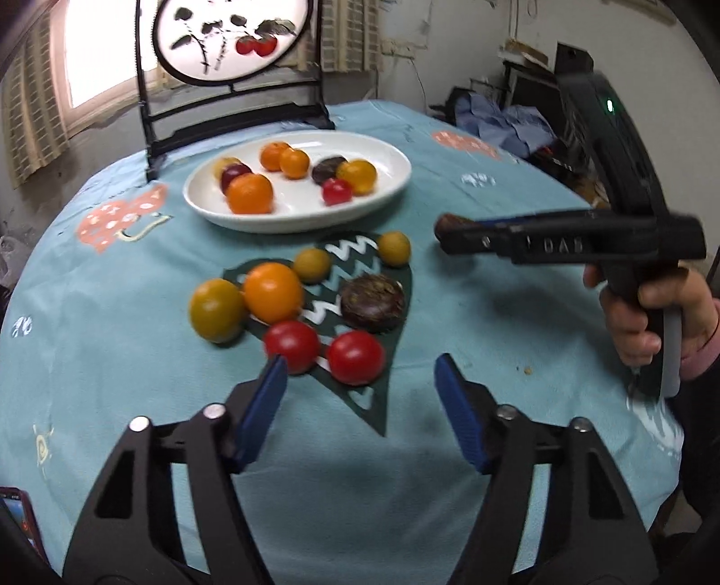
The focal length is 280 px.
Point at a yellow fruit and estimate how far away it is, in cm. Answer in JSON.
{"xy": [313, 263], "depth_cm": 19.1}
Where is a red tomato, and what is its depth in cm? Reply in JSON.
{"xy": [356, 356], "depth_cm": 13.4}
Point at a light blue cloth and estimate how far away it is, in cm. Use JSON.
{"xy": [343, 504], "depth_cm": 10.0}
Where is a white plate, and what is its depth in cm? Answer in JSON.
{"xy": [296, 206], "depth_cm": 26.2}
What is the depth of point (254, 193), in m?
0.223
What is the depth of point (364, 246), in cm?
22.7
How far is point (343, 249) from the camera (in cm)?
22.1
